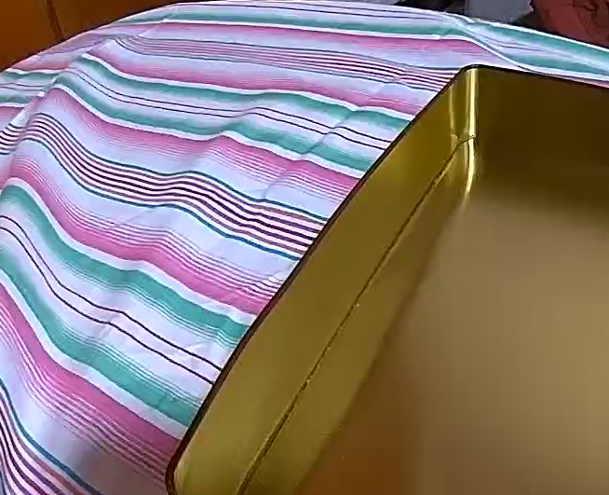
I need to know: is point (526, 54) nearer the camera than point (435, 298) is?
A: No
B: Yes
A

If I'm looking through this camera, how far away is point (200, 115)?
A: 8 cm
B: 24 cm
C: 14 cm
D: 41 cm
D

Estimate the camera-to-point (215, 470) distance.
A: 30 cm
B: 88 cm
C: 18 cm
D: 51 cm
C

